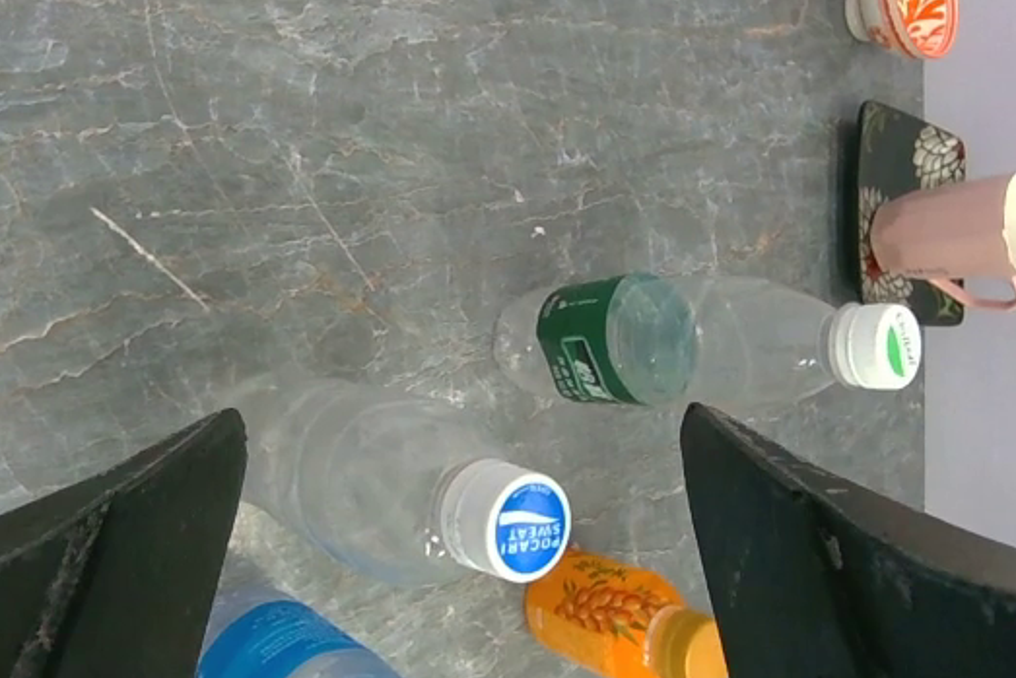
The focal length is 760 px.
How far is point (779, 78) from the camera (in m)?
0.626
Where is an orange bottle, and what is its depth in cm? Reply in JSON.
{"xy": [616, 618], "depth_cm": 40.7}
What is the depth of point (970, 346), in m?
0.763
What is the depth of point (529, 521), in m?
0.204
